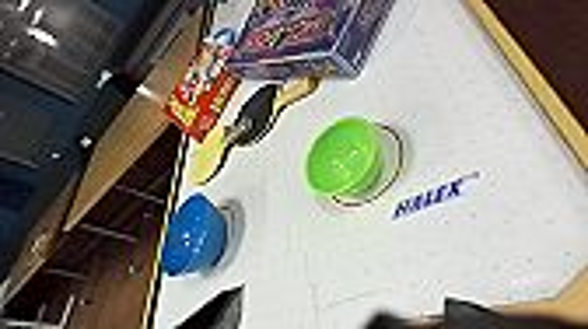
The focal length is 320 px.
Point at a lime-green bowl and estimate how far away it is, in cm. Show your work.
Location: (344, 159)
Opposite edges: (343, 120), (343, 194)
Apparent size = 194 - 120 = 74 px
Physical size ≈ 10.1 cm
Distance from the camera = focal length × physical size / apparent size = 320 × 10.1 / 74 = 43.7 cm
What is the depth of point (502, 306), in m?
0.266
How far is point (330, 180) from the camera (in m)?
0.444
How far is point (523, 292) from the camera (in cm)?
25.9
